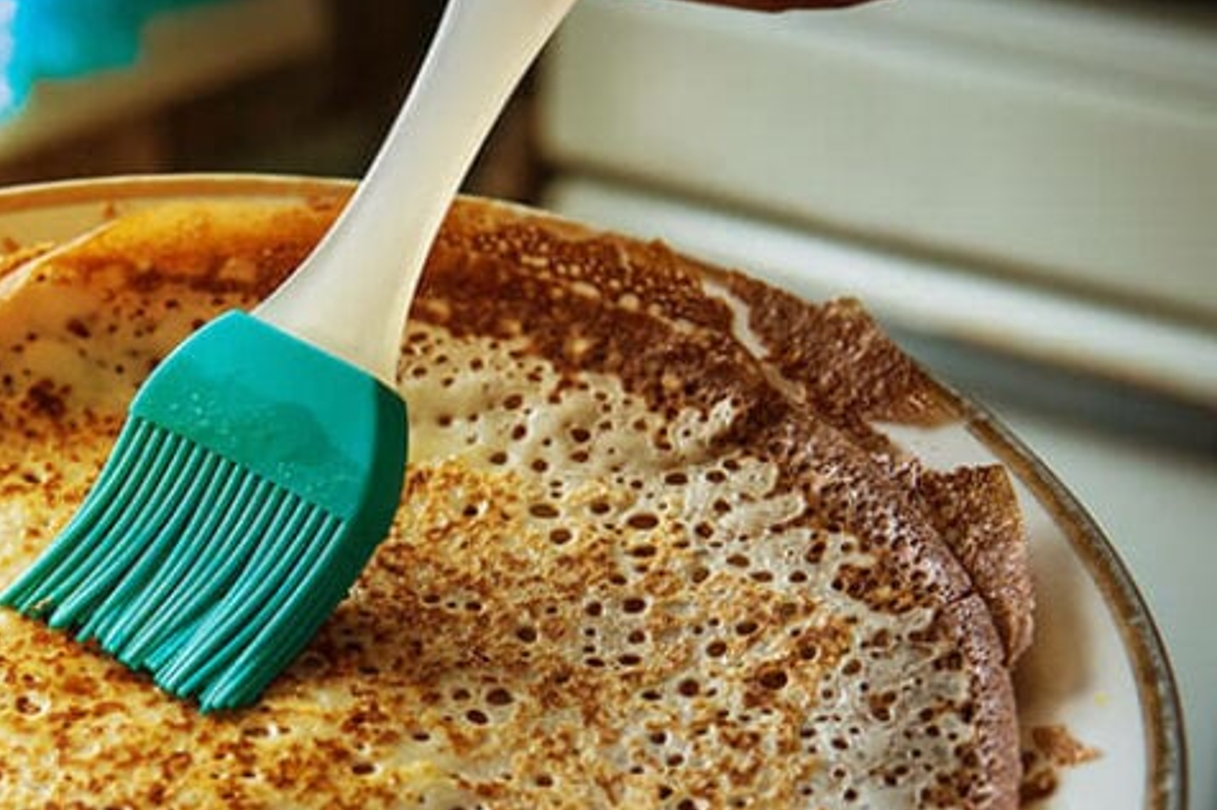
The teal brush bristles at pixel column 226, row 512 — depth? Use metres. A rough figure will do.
0.46 m
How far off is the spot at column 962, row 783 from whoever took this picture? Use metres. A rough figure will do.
0.43 m
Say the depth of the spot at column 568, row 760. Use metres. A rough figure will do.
0.44 m
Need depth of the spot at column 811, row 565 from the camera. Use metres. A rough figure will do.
0.47 m
